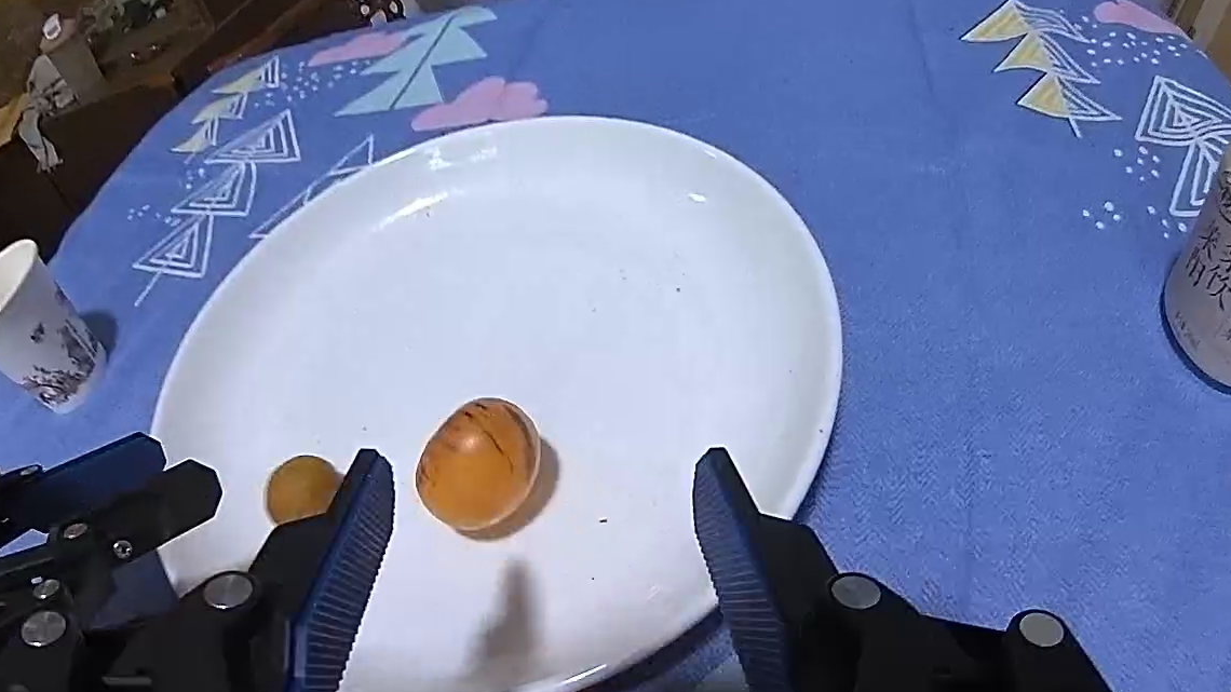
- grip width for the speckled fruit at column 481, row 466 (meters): 0.041
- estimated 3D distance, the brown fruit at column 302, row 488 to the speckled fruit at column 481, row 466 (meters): 0.066
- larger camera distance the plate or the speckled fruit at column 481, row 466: plate
